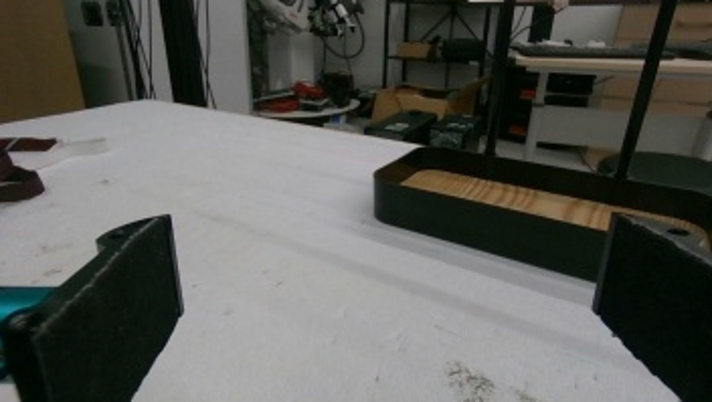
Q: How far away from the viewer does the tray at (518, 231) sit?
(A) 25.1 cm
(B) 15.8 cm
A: (A)
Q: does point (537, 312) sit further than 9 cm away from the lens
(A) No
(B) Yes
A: (B)
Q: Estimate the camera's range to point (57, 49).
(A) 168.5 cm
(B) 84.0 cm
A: (A)
